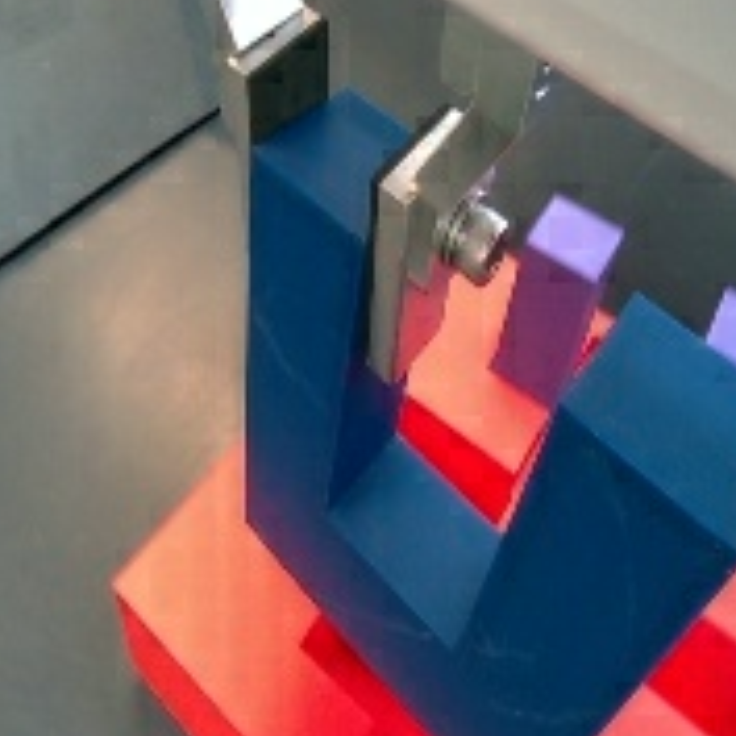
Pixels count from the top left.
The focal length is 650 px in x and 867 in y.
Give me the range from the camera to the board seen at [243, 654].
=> The depth is 21.4 cm.
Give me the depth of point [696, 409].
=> Close to 10.9 cm.
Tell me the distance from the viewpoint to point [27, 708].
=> Approximately 24.5 cm.
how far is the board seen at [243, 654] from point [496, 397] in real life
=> Approximately 14.2 cm.
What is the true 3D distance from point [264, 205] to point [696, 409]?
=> Around 8.4 cm, point to point.
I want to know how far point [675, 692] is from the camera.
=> Point [675, 692] sits about 26.8 cm away.
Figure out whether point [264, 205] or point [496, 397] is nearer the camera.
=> I'd say point [264, 205].
